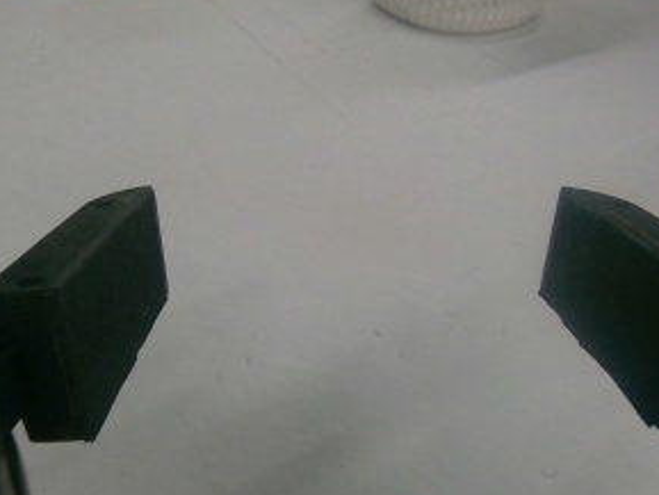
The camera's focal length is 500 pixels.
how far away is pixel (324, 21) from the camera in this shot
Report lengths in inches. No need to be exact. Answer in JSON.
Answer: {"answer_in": 12}
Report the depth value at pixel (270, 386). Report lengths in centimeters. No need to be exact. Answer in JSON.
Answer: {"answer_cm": 15}
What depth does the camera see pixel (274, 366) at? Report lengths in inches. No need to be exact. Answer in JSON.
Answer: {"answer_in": 6}
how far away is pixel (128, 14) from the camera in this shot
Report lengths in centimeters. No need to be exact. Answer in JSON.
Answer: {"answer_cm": 30}
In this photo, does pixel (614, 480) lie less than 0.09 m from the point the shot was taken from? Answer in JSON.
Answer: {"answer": false}
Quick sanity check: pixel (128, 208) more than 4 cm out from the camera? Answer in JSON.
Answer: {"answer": true}
